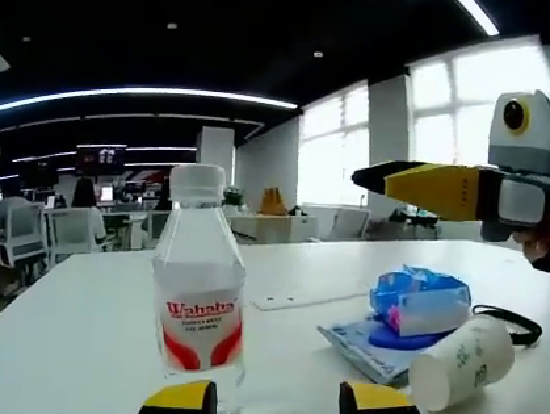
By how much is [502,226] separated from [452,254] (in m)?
1.059

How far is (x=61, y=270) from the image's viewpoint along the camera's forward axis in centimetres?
57.9

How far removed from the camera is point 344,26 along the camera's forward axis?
2509mm

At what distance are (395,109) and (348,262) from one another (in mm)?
2875

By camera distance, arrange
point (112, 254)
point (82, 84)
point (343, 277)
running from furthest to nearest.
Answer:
point (82, 84) → point (112, 254) → point (343, 277)

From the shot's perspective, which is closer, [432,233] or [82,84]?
[432,233]

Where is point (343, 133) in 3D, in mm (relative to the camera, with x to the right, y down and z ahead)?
(1002, -1128, 4017)

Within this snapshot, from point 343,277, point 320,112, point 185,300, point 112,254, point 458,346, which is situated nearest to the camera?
point 185,300

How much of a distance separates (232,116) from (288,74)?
201.3cm

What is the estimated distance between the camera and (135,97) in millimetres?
4142

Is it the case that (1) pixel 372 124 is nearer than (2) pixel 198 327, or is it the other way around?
(2) pixel 198 327

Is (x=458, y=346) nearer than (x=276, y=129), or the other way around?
(x=458, y=346)

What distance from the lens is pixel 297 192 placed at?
16.672 ft

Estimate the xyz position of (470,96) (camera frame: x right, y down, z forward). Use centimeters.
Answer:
(185.3, -118.0, 207.6)

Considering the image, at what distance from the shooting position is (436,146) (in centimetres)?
251.5

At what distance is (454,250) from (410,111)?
7.460ft

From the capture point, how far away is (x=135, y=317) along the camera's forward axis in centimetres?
34.4

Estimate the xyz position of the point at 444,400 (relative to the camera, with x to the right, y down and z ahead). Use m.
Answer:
(0.129, 0.138, 0.142)

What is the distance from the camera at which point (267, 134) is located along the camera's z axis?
6260 mm

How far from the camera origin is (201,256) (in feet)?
0.460

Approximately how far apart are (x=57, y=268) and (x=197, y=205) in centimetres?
73.0

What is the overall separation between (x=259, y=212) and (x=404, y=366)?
3.531m

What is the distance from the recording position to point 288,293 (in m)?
0.476
